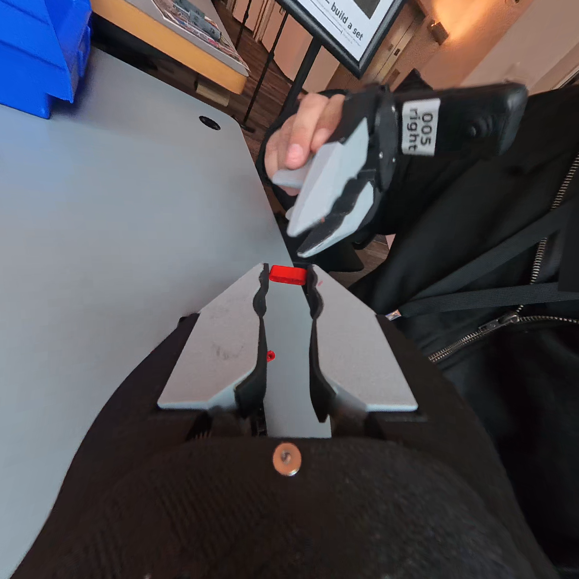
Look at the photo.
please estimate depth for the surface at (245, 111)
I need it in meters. 2.51m from the camera.
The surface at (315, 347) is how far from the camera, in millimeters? I'd say 80mm.
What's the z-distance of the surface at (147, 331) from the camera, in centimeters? Estimated at 16cm.
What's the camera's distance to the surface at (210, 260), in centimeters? 23cm or so.
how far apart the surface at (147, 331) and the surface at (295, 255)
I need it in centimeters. 25cm or so.
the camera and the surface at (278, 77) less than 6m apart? Yes.
